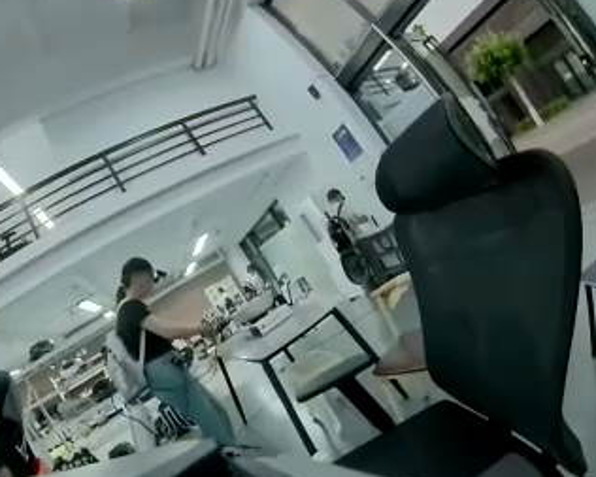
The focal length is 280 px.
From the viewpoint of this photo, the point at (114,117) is 354.1 centimetres away.
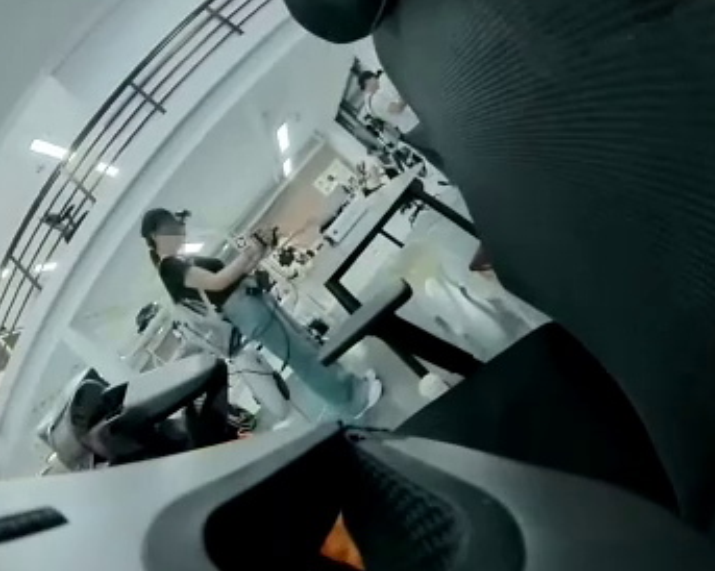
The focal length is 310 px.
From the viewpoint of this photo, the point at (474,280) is 144.5 centimetres away.
